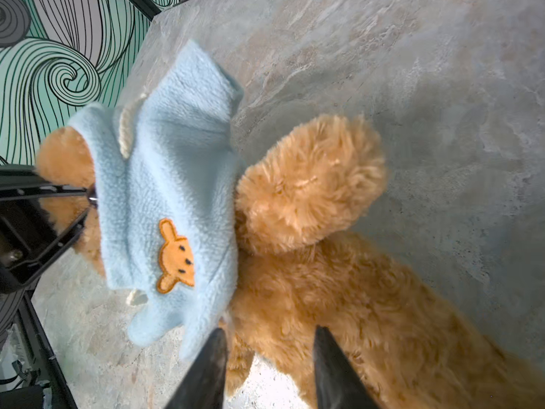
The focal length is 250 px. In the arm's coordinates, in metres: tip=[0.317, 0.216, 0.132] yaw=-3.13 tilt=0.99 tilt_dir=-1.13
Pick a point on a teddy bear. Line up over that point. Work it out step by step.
Teddy bear: pixel (316, 276)
Going straight down, the gripper lands at: (305, 334)
Offset right in the image ~ 0.008 m
Offset up in the image ~ 0.025 m
Image right, in the arm's axes = (cos(yaw), sin(yaw)) = (cos(-3.13), sin(-3.13)) = (-1.000, -0.012)
Image up, in the arm's axes = (-sin(yaw), cos(yaw)) = (0.012, -1.000)
Move = offset right * image right + offset up * image up = 0.008 * (-1.000, -0.012) + 0.025 * (0.012, -1.000) = (-0.008, -0.025) m
New position = tip + move = (0.317, 0.216) + (-0.008, -0.025) = (0.309, 0.191) m
Length of the move = sqrt((-0.008)**2 + (-0.025)**2) = 0.026 m
Lined up to begin with (within 0.02 m)? 0.026 >= 0.02, so no
